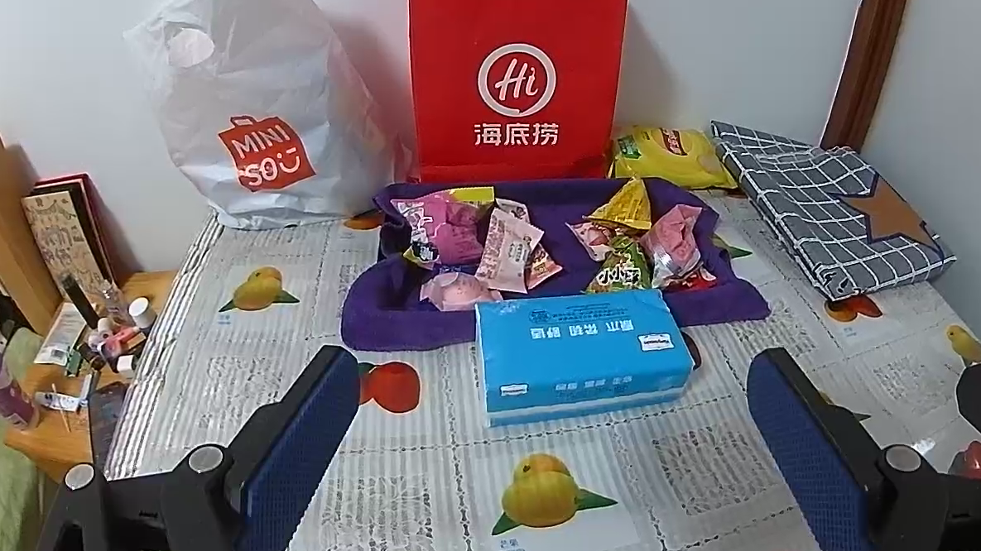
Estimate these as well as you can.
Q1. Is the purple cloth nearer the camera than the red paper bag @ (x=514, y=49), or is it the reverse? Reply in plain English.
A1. The purple cloth sits closer.

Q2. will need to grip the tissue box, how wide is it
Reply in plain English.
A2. I'd say 0.091 m.

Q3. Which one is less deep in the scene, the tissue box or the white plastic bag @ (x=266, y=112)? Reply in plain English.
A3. the tissue box

